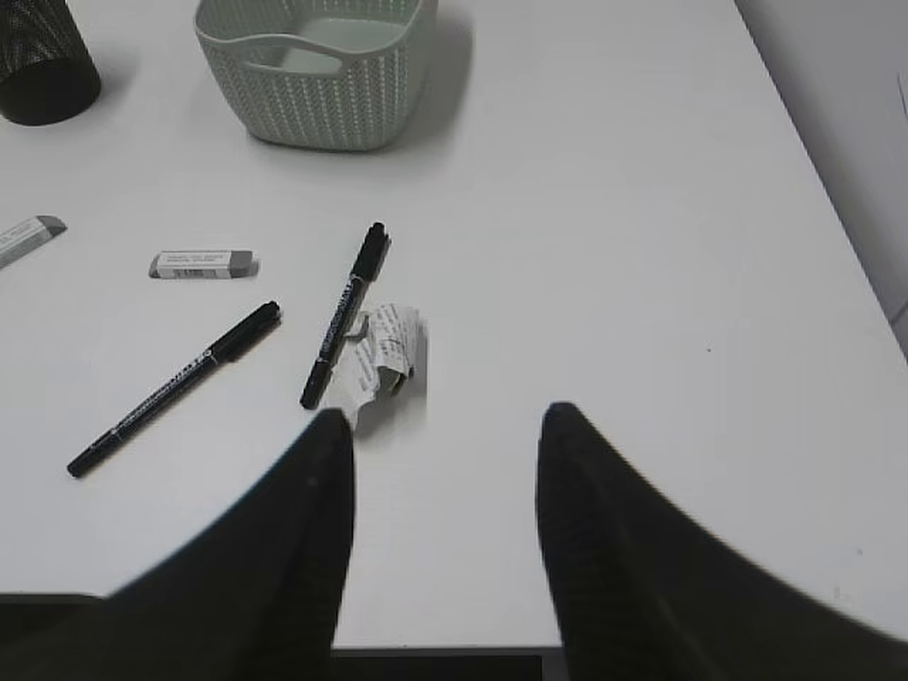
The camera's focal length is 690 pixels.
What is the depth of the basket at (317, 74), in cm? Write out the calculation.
Physical span ≈ 14.4 cm
Edges: (214, 75), (426, 75)
Apparent span = 426 - 214 = 212 px
Depth = focal length * physical span / apparent span = 690 * 14.4 / 212 = 46.9 cm
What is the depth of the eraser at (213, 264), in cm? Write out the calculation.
Physical span ≈ 6.3 cm
Edges: (151, 264), (253, 264)
Apparent span = 253 - 151 = 102 px
Depth = focal length * physical span / apparent span = 690 * 6.3 / 102 = 42.6 cm
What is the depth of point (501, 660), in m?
0.315
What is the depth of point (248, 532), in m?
0.080
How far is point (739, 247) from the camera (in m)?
0.454
